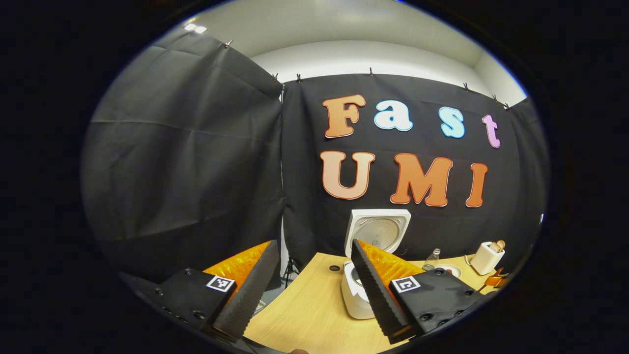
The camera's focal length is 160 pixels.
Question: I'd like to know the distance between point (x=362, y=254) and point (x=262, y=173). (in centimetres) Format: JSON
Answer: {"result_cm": 85}

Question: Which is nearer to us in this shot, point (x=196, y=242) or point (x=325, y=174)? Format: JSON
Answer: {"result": "point (x=196, y=242)"}

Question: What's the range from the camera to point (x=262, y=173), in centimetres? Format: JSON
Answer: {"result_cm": 88}

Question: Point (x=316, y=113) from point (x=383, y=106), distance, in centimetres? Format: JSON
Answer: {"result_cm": 44}

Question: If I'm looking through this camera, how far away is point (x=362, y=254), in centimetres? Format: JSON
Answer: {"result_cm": 11}

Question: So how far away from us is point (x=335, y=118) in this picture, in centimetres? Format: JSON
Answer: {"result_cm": 91}

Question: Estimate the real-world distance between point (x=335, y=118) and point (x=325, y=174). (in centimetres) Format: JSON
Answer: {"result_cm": 40}

